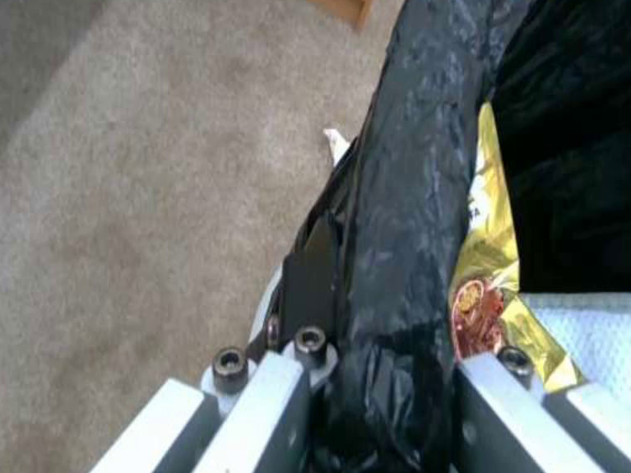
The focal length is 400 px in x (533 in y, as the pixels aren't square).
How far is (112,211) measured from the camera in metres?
0.561

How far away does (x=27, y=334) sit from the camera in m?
0.469

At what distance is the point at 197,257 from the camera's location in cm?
57.7

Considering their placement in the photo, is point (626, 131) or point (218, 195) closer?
point (626, 131)

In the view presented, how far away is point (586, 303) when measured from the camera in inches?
9.14

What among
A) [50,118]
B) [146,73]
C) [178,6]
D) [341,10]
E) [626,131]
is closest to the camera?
[626,131]

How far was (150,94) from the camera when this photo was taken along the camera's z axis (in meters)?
0.658

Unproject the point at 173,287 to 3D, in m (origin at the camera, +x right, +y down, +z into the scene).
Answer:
(-0.195, 0.053, 0.549)

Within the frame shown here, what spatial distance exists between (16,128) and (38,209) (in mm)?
109

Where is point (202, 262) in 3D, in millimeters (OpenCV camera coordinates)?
(-163, 28, 576)

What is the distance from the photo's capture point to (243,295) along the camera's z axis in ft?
1.893

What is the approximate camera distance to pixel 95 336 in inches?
19.40

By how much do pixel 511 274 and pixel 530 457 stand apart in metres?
0.098

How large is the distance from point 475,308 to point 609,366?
0.118 m

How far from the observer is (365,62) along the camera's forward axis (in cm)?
86.7

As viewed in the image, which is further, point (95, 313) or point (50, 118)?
point (50, 118)

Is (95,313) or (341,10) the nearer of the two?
(95,313)

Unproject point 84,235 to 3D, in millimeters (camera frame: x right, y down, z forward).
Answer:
(-314, -1, 535)

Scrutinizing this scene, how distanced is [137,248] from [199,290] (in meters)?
0.096

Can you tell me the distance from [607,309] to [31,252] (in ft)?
1.965

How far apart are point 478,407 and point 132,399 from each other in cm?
49.0

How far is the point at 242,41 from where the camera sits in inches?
30.45

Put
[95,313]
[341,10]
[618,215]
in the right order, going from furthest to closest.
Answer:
[341,10] → [95,313] → [618,215]
